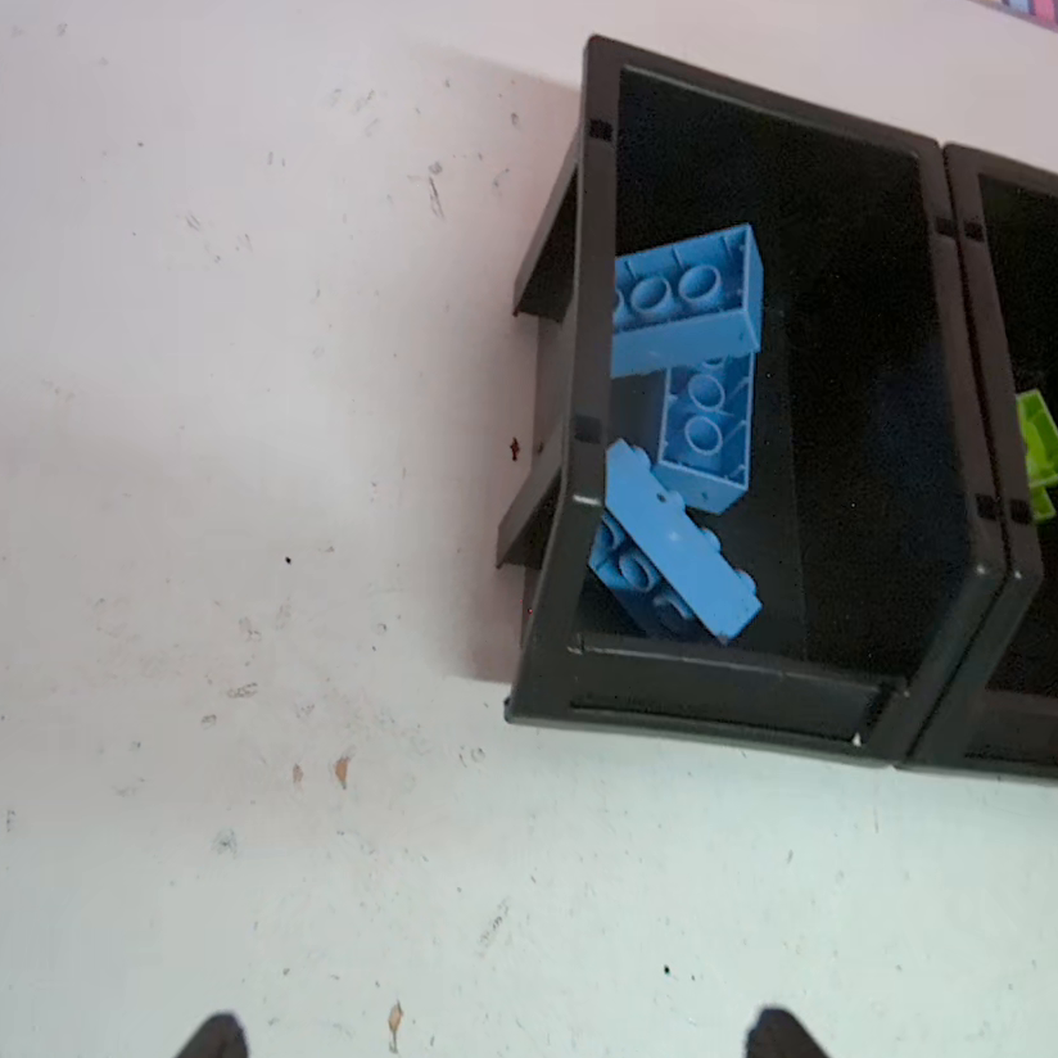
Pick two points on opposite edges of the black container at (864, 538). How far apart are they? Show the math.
Actual size ≈ 18.2 cm
Opposite edges: (725, 740), (799, 102)
Size in pixels = √((799 - 725)² + (740 - 102)²) = 642 px
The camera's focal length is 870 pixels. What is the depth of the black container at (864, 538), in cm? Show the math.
Distance from the camera = focal length × actual size / size in pixels = 870 × 18.2 / 642 = 24.7 cm
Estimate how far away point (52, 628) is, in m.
0.239
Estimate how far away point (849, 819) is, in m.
0.279
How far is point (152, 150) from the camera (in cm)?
29.7
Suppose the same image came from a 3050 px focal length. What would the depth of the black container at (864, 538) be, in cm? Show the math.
Distance from the camera = focal length × actual size / size in pixels = 3050 × 18.2 / 642 = 86.5 cm
